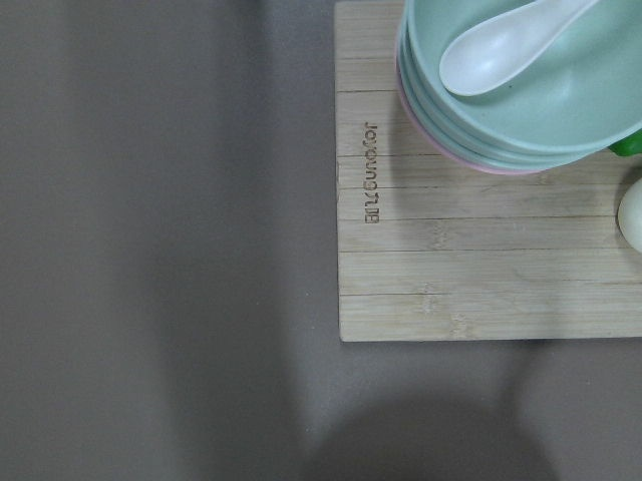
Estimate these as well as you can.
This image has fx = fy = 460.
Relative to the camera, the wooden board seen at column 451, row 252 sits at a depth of 12.7 inches.
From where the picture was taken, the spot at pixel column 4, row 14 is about 13.3 inches away.
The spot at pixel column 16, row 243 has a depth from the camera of 13.6 inches.
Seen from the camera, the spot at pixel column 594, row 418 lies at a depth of 13.3 inches.
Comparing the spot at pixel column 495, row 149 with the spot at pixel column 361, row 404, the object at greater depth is the spot at pixel column 361, row 404.
